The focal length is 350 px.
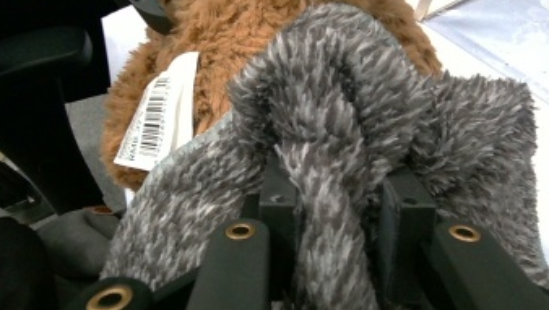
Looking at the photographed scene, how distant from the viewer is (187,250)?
0.295 ft

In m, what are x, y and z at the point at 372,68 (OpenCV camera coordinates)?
(0.024, -0.021, 0.086)

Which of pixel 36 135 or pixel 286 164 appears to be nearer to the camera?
pixel 286 164

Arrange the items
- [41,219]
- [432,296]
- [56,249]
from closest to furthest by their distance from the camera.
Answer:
[432,296], [56,249], [41,219]

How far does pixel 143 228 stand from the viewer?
9.6 centimetres

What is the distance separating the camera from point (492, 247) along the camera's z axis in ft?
0.201

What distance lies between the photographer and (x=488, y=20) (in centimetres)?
30.2

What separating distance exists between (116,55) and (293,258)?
41.0 cm

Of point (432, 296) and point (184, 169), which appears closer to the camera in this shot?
point (432, 296)

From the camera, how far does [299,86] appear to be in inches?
3.44

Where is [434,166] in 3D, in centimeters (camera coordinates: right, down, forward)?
(4.3, 0.3, 9.3)

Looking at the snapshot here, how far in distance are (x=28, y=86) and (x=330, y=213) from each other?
41.1 centimetres

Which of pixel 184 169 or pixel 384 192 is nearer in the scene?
pixel 384 192

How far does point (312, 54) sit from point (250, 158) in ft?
0.107

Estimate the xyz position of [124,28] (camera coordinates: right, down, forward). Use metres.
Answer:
(-0.192, -0.163, 0.460)

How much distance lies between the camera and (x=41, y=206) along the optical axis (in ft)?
4.143

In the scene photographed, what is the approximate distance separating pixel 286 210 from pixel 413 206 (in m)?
0.026

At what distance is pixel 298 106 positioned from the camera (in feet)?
0.286

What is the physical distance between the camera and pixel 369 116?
0.284 ft

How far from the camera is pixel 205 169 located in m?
0.101

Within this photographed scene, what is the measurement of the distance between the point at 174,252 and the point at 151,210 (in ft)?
0.049

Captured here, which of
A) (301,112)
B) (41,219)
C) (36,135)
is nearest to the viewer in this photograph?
(301,112)

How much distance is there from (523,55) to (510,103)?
21.8cm
